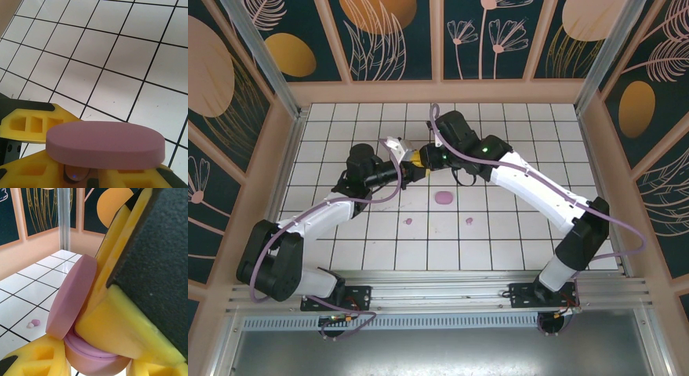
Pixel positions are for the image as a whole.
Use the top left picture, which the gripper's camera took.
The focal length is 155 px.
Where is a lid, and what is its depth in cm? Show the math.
Pixel: (105, 144)
Opposite edges: (45, 142), (164, 147)
Span in pixels = √((164 − 45)² + (147 − 142)²) = 119 px
Real span ≈ 5.5 cm
Depth = focal length × real span / span in pixels = 155 × 5.5 / 119 = 7.2 cm
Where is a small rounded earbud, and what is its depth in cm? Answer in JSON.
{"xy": [75, 174], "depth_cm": 7.5}
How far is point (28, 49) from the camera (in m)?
0.492
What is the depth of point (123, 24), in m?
0.399
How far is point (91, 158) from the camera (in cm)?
6.2
